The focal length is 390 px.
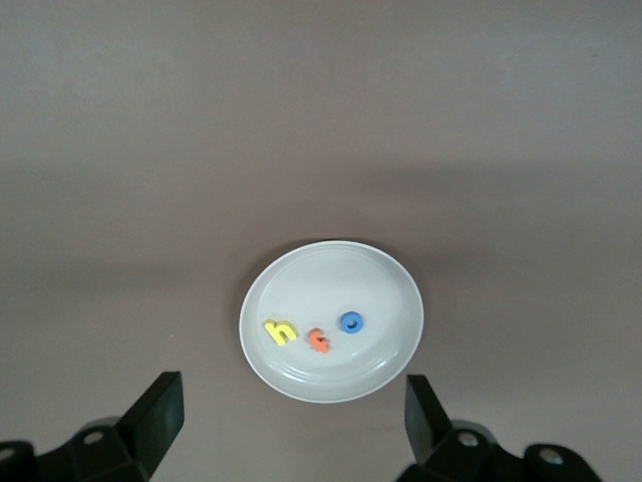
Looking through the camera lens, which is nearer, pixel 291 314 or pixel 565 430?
pixel 291 314

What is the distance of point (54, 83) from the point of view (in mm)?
335

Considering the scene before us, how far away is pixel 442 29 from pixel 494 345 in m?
0.356

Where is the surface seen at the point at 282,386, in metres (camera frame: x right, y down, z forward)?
(-0.047, 0.163, 0.440)

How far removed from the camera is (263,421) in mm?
476

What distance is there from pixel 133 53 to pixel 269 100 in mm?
122

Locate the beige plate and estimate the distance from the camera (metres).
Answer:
(386, 359), 0.448 metres

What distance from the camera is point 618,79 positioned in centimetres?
38.1

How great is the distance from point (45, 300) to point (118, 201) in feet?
0.451

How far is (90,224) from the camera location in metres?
0.378

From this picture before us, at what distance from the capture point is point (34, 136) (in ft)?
1.139

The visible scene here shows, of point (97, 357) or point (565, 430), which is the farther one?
point (565, 430)

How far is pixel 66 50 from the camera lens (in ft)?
1.076

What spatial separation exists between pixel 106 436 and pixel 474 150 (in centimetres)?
38.3

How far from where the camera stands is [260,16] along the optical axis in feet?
1.095

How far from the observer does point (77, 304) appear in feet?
1.325

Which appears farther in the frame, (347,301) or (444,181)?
(347,301)

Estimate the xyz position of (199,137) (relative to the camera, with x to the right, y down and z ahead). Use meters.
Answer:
(-0.116, -0.098, 0.361)
